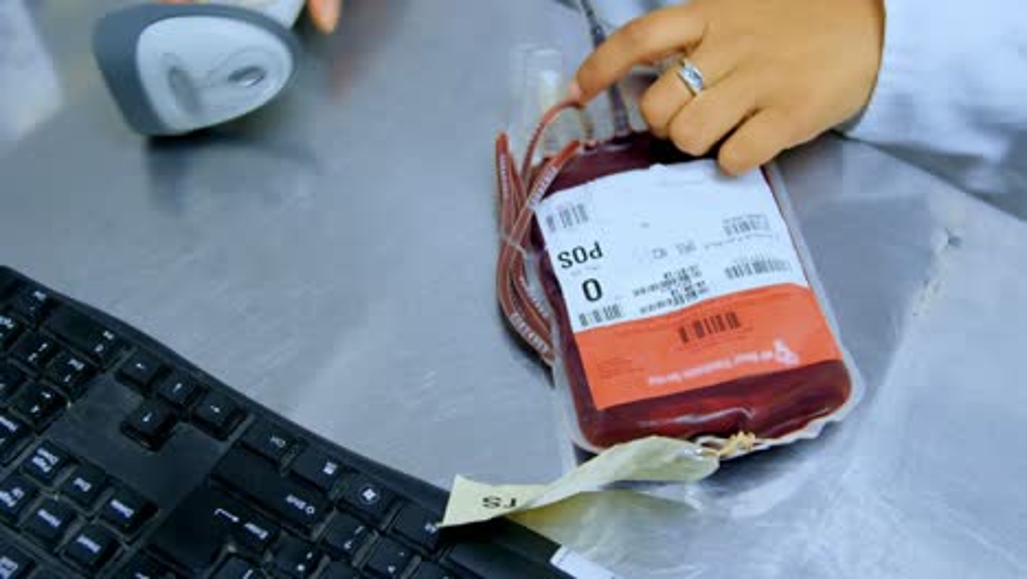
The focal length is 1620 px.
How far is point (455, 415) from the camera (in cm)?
66.7
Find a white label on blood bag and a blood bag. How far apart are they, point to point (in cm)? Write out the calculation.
White label on blood bag: at (663, 242), depth: about 67.9 cm
Blood bag: at (663, 292), depth: about 66.6 cm
Gap in the image plane: about 2.1 cm
Depth gap = 67.9 - 66.6 = 1.3 cm
Straight-line distance = sqrt(gap in the image plane^2 + depth gap^2) = sqrt(2.1^2 + 1.3^2) = 2.5 cm
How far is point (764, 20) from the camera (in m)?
0.752
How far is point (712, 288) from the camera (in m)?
0.666
